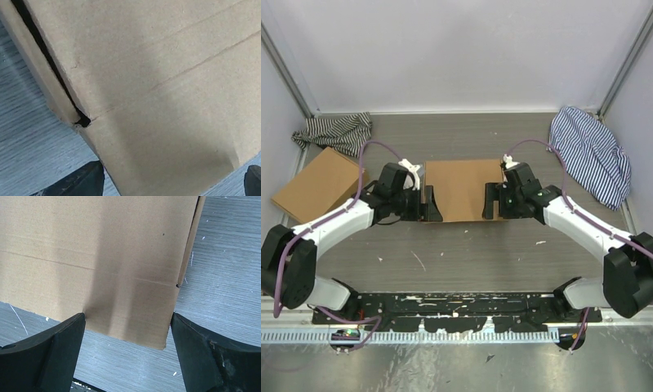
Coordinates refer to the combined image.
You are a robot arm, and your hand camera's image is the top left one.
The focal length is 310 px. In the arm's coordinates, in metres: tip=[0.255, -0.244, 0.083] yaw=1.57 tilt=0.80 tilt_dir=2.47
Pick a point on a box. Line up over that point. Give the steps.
Box: pixel (192, 58)
Where the gripper would land: (171, 164)
Offset right in the image: about 0.004 m
Offset up in the image: about 0.051 m
Image right, in the arm's axes = (cos(yaw), sin(yaw)) = (cos(1.57), sin(1.57)) = (0.001, 1.000)
Image up, in the arm's axes = (-sin(yaw), cos(yaw)) = (-1.000, 0.001)
Move = offset right * image right + offset up * image up = 0.004 * (0.001, 1.000) + 0.051 * (-1.000, 0.001) = (-0.051, 0.004) m
Target = tip + move = (0.255, -0.244) + (-0.051, 0.004) = (0.204, -0.240) m
Length of the move = sqrt((-0.051)^2 + 0.004^2) = 0.051 m
Lined up before moving (within 0.02 m)? 0.051 >= 0.02, so no
